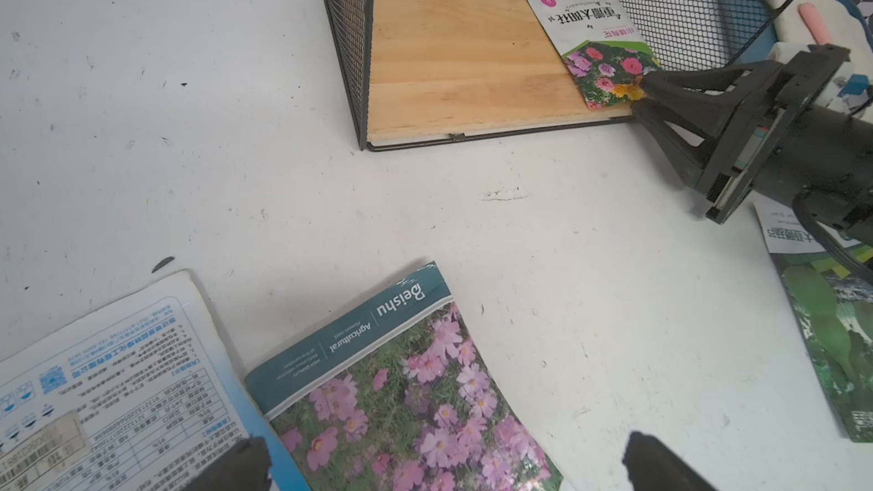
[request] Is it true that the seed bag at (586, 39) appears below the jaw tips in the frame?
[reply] no
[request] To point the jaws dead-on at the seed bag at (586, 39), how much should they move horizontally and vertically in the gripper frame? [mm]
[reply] right 152 mm; up 79 mm
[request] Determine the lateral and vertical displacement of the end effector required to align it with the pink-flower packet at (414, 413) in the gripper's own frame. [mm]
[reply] left 5 mm; down 71 mm
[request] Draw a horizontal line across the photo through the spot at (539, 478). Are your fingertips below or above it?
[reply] above
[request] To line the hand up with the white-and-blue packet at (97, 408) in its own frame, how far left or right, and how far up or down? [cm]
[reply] left 14.5 cm; down 5.2 cm
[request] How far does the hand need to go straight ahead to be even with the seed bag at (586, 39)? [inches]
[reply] about 12.8 in
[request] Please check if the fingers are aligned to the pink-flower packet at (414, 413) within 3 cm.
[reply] no
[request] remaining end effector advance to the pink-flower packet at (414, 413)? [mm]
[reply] about 64 mm
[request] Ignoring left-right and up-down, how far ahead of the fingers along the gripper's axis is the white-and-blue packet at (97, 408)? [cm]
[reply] about 5.1 cm
